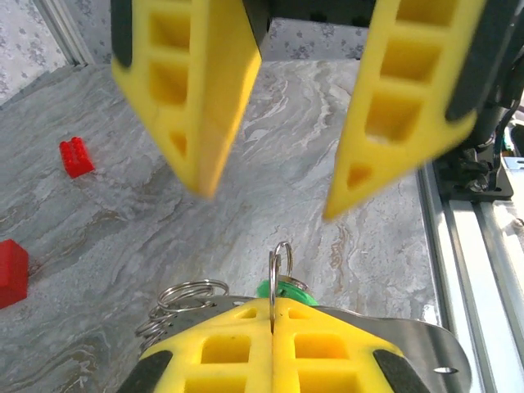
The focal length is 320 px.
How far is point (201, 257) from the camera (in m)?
0.325
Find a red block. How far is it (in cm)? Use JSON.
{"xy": [13, 255], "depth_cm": 32.1}
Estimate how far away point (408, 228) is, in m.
0.322
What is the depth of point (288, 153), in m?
0.420
